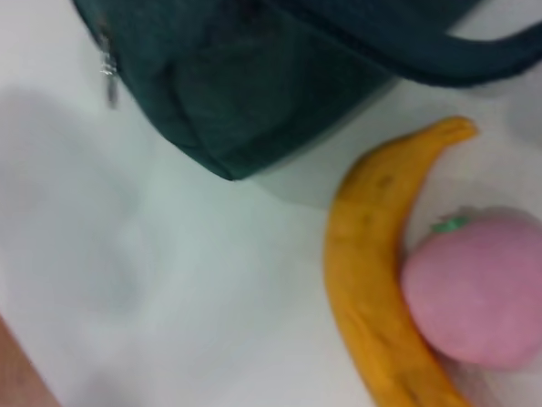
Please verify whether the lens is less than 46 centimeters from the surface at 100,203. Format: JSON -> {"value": true}
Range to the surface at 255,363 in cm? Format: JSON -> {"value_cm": 30}
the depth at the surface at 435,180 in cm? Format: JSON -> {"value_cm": 27}
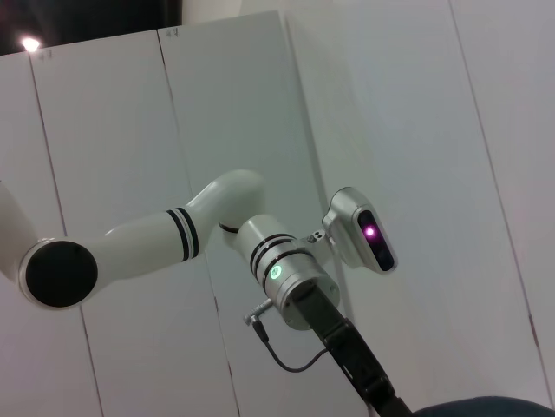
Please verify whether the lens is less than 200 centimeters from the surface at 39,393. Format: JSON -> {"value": true}
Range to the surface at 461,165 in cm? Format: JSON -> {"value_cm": 70}
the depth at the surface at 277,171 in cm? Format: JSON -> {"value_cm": 128}
